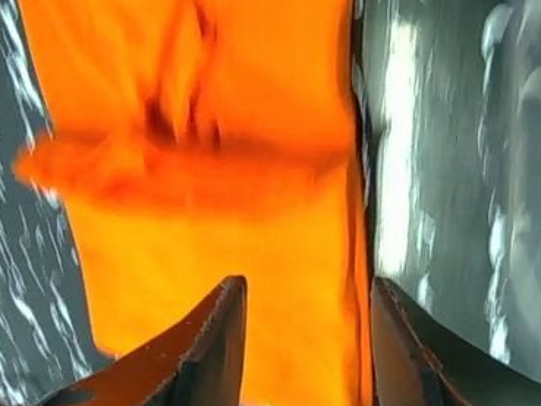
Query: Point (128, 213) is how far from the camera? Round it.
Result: Roughly 35 centimetres
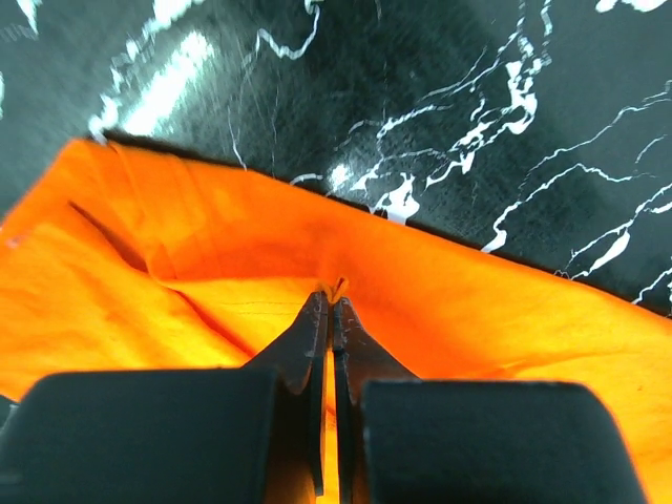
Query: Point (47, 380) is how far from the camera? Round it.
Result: Roughly 3 centimetres
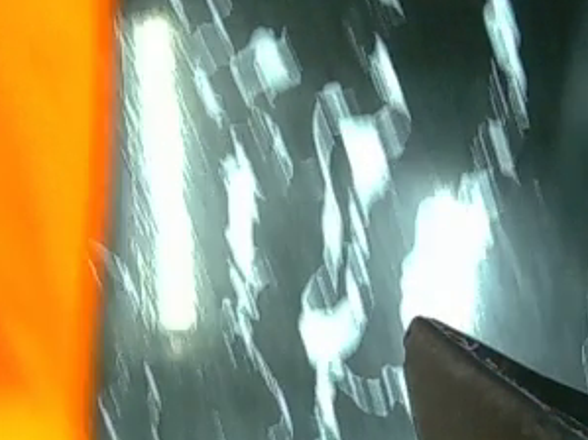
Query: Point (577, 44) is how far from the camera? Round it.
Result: Roughly 26 centimetres
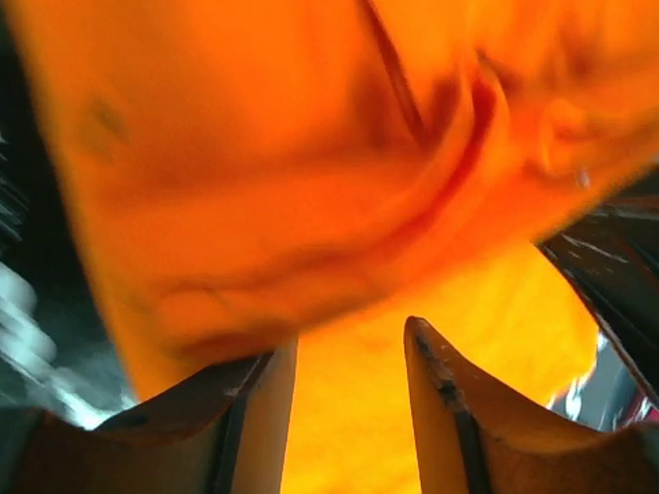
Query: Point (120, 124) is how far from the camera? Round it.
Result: Roughly 11 centimetres
